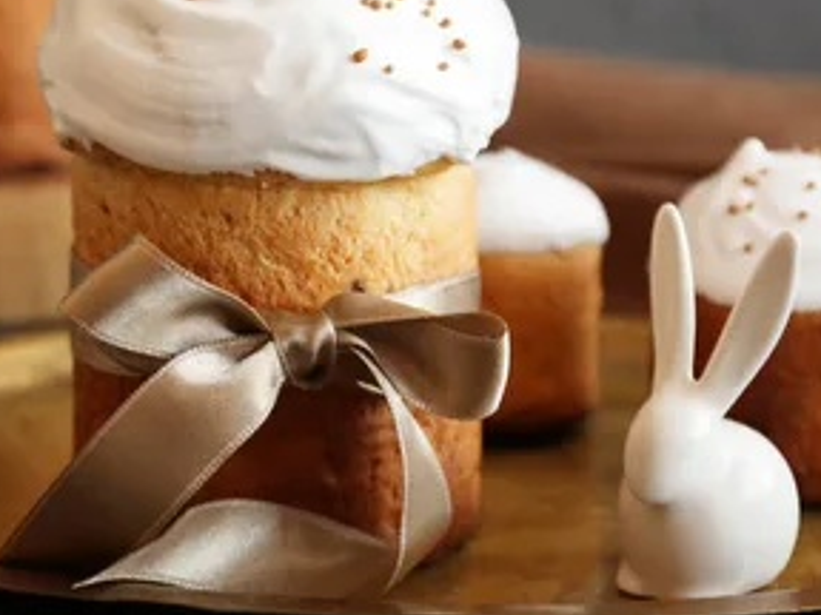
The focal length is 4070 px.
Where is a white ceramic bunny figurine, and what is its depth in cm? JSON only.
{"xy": [702, 454], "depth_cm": 90.1}
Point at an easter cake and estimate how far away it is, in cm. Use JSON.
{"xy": [286, 138], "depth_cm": 89.5}
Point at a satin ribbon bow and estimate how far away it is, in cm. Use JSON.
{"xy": [229, 405], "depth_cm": 89.9}
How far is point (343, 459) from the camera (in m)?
0.92
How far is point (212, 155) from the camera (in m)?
0.90
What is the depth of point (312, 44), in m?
0.89
